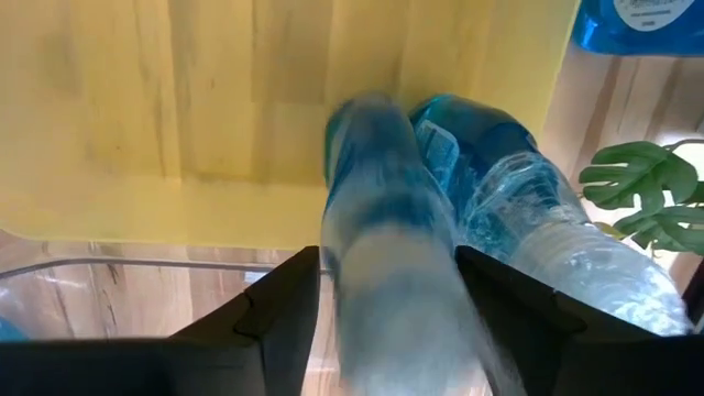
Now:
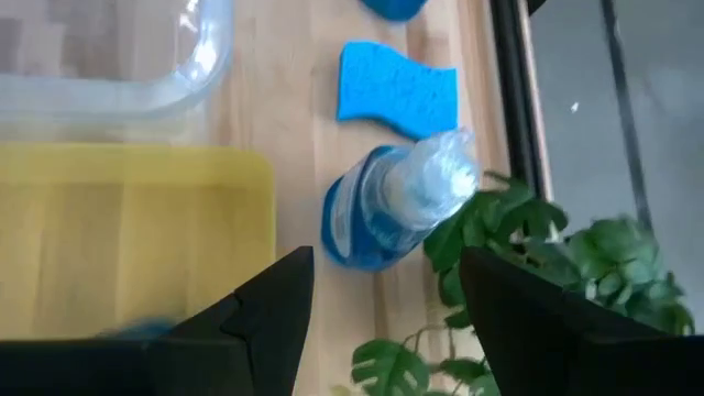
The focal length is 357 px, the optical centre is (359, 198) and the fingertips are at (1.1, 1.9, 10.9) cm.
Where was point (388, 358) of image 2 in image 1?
[645, 165]
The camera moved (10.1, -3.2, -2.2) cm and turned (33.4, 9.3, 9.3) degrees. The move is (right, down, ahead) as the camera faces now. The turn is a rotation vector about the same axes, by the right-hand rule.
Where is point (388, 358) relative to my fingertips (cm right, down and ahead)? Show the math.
In image 1: (645, 165)
Lens distortion: small
With the camera's turn undone = (645, 165) rotated by (-33.4, -9.3, -9.3) degrees = (586, 336)
Disparity in x = 586 - 388 = 198 px
Pixels from centre = 586 - 359 = 227 px
Depth = (focal length · move right - pixels from centre · move ahead) / disparity = (357 · 10.1 - 227 · (-2.2)) / 198 = (3605.7 - (-499.4)) / 198 = 4105.1 / 198 = 20.7 cm
Right of the camera = (x - centre x) · depth / focal length = (388 - 359) · 20.7 / 357 = 1.7 cm
Down from the camera = (y - centre y) · depth / focal length = (358 - 198) · 20.7 / 357 = 9.3 cm
From the fingertips = (right, down, depth) - fingertips = (1.7, 9.3, 20.7) - (1.1, 1.9, 10.9) = (0.6, 7.4, 9.8) cm
Is that point where the fingertips would close? no
